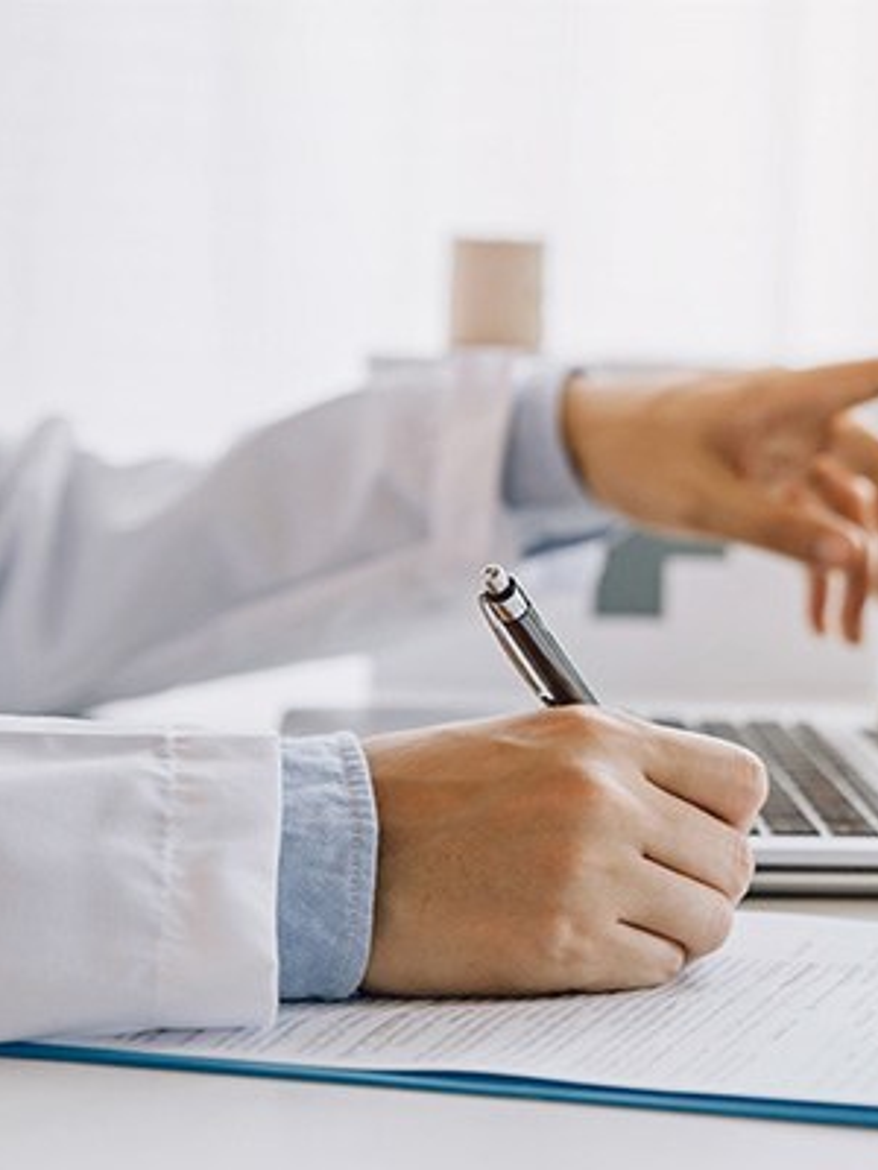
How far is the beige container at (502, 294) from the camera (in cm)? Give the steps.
Edges: (497, 238), (497, 348)
Actual span ≈ 4.9 cm
Span in the image = 348 - 238 = 110 px
Focal length ≈ 3520 px
Distance from the camera = focal length * actual span / span in the image = 3520 * 4.9 / 110 = 156.8 cm
